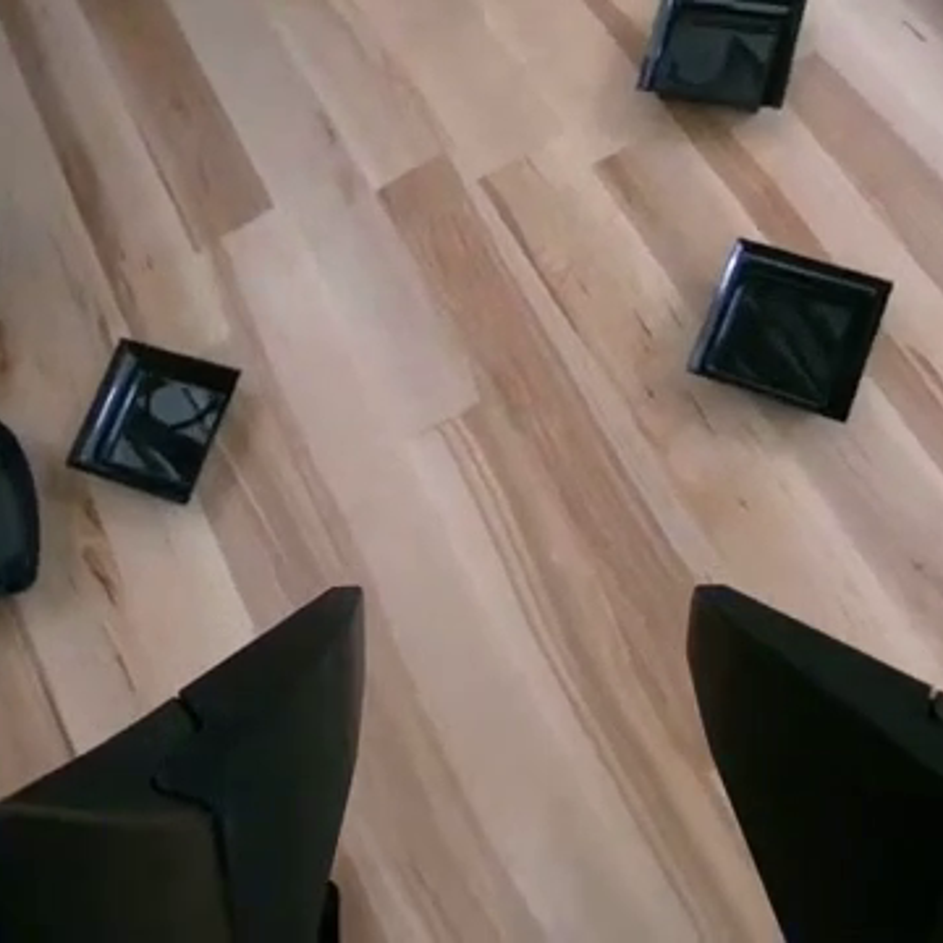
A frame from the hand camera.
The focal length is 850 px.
Gripper needs to go left or right to reach the square plate at (166,391)?
left
Is the square plate at (166,391) still farther away than 20 inches along the line the tool tip is pointing? Return a boolean.
false
